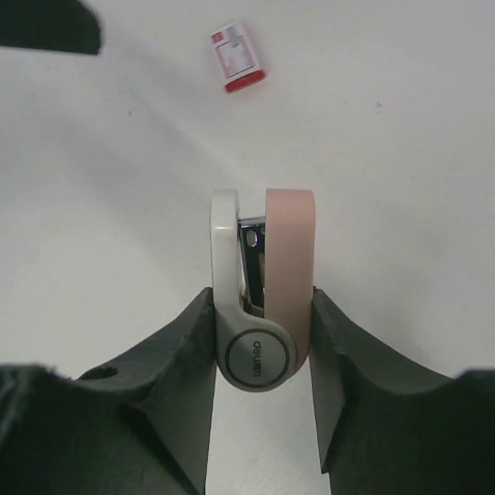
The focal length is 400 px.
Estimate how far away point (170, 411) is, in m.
0.070
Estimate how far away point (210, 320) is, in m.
0.120
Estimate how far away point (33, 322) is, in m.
0.348
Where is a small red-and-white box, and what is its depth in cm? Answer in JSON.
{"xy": [236, 55], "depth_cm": 37.1}
